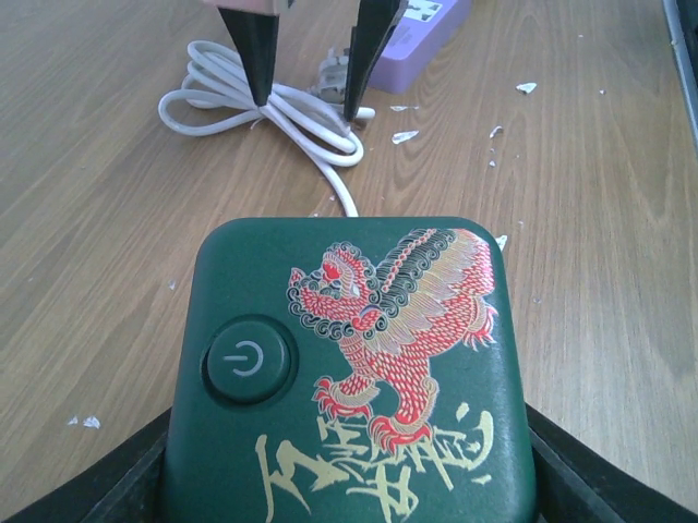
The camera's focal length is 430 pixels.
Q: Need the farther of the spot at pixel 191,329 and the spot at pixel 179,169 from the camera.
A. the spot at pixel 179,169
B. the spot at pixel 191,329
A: A
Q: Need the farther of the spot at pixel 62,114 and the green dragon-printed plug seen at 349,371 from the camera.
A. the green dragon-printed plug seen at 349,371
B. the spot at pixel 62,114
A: B
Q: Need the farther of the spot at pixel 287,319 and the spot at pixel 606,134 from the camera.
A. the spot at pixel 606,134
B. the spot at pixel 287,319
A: A
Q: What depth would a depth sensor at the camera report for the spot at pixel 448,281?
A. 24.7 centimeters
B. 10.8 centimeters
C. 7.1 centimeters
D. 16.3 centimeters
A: C
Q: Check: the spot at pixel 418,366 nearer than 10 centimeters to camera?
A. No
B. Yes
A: B
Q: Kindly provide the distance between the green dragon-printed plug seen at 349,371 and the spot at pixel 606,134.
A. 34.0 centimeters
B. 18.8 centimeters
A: A
